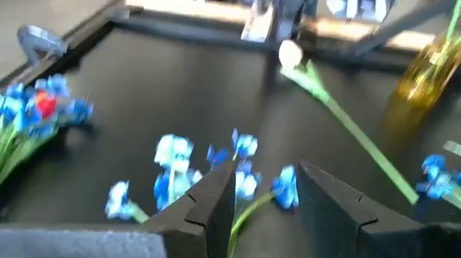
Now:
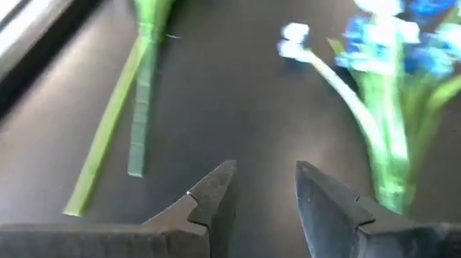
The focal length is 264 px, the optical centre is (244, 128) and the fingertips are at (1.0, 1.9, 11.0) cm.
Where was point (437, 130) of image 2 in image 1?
[237, 247]
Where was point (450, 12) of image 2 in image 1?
[228, 160]
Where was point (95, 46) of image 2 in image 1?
out of view
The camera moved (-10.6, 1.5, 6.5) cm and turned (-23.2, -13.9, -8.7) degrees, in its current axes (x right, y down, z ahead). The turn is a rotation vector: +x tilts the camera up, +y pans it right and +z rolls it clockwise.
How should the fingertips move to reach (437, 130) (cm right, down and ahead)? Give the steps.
Match in image 1: (237, 247)
Lens distortion: small
With the camera's turn undone = (237, 247) rotated by (23.2, 13.9, 8.7) degrees = (291, 136)
Shift in x = 291 - 437 = -146 px
Pixels from centre = 291 - 244 = 47 px
Depth = (focal length * move right - pixels from centre * move ahead) / shift = (264 * (-10.6) - 47 * 6.5) / (-146) = (-2798.4 - 305.5) / (-146) = -3103.9 / (-146) = 21.3 cm
Right of the camera = (x - centre x) * depth / focal length = (437 - 244) * 21.3 / 264 = 15.6 cm
Down from the camera = (y - centre y) * depth / focal length = (130 - 128) * 21.3 / 264 = 0.2 cm
From the fingertips = (right, down, depth) - fingertips = (15.6, 0.2, 21.3) - (1.0, 1.9, 11.0) = (14.6, -1.7, 10.3) cm
Between the fingers? no
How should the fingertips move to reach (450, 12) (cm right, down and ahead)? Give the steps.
Match in image 1: (228, 160)
Lens distortion: small
With the camera's turn undone = (228, 160) rotated by (23.2, 13.9, 8.7) degrees = (297, 53)
Shift in x = 297 - 450 = -153 px
Pixels from centre = 297 - 244 = 53 px
Depth = (focal length * move right - pixels from centre * move ahead) / shift = (264 * (-10.6) - 53 * 6.5) / (-153) = (-2798.4 - 344.5) / (-153) = -3142.9 / (-153) = 20.5 cm
Right of the camera ≈ 16.1 cm
Down from the camera ≈ -9.2 cm
From the fingertips = (right, down, depth) - fingertips = (16.1, -9.2, 20.5) - (1.0, 1.9, 11.0) = (15.1, -11.1, 9.5) cm
Between the fingers? no
